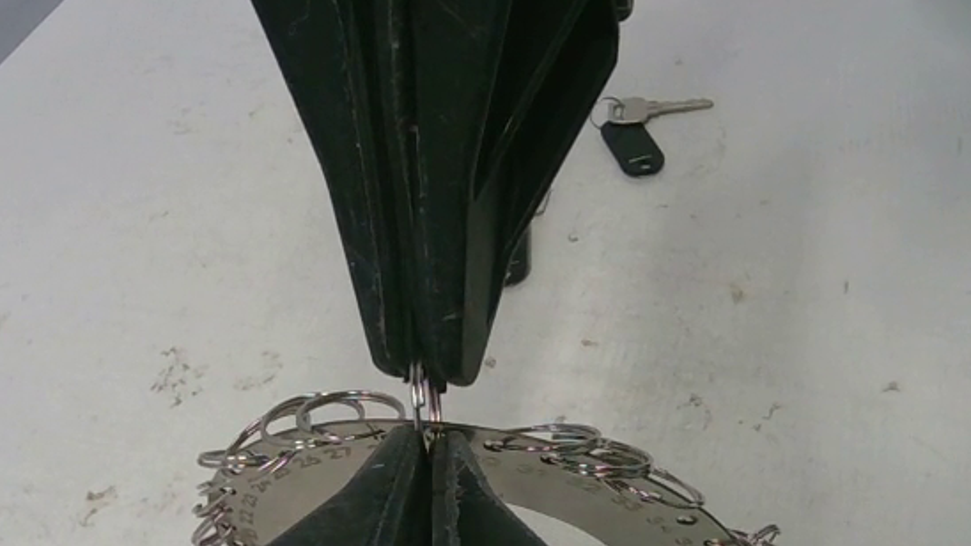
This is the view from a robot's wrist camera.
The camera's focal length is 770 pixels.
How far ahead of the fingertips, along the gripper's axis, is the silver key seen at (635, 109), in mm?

277 mm

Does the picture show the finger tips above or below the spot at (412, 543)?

above

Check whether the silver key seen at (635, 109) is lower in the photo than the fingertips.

no

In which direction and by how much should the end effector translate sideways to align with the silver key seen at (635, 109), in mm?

96 mm right

